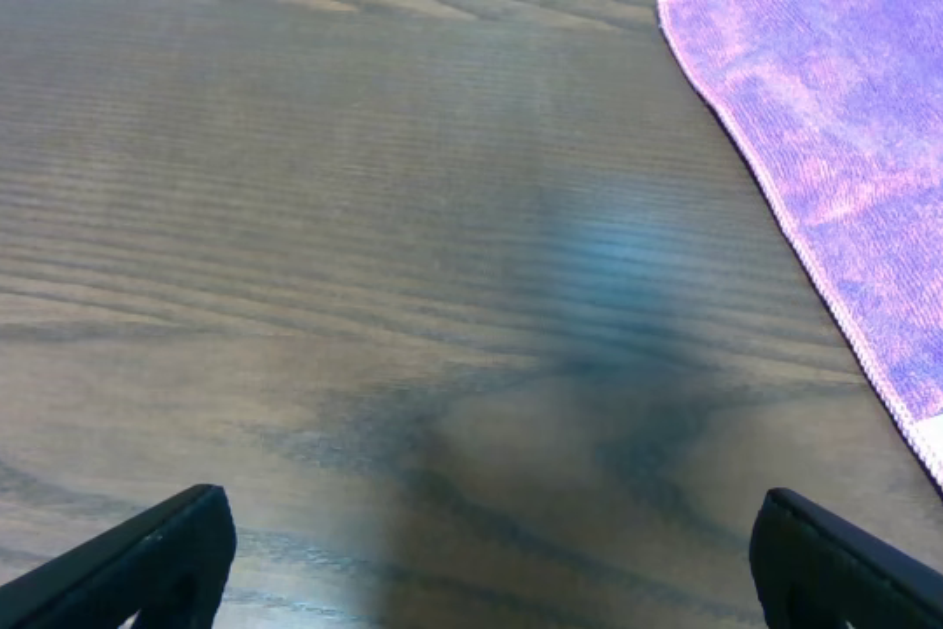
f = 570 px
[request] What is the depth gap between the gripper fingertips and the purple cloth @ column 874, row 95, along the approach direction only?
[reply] 8.7 inches
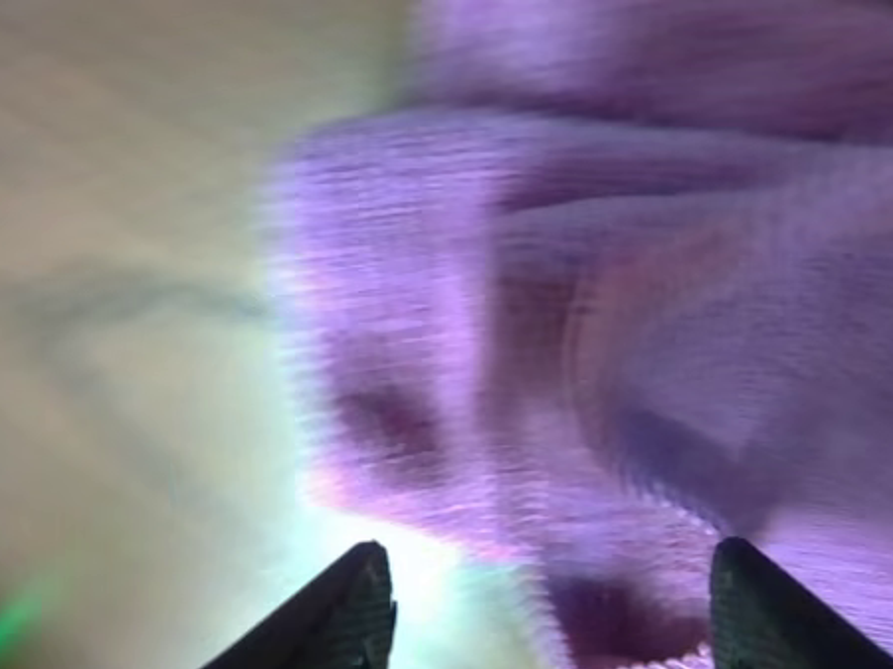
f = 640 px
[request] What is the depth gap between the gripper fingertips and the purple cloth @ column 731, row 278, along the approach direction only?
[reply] 1.4 inches
